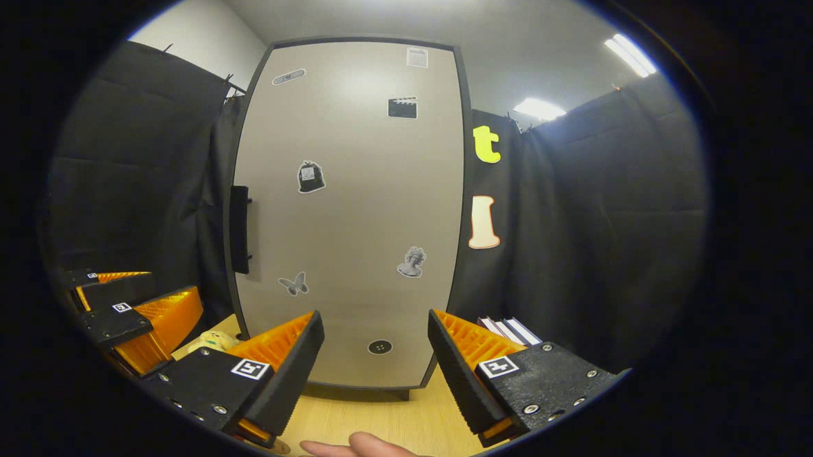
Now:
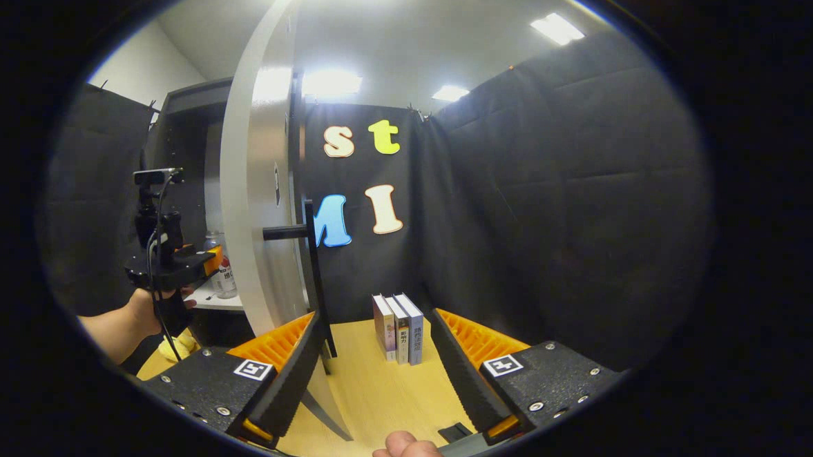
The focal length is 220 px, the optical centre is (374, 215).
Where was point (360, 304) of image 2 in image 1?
hidden
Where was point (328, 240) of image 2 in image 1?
hidden
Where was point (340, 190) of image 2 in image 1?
hidden
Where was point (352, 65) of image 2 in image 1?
hidden
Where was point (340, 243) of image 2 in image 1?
hidden
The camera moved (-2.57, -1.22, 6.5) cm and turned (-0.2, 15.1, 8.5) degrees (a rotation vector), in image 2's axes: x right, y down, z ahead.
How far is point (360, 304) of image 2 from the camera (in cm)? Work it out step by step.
Match in image 1: hidden, so can't triangulate
Estimated depth: about 104.1 cm
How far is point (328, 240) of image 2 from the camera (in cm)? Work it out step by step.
Match in image 1: hidden, so can't triangulate
Estimated depth: about 108.4 cm
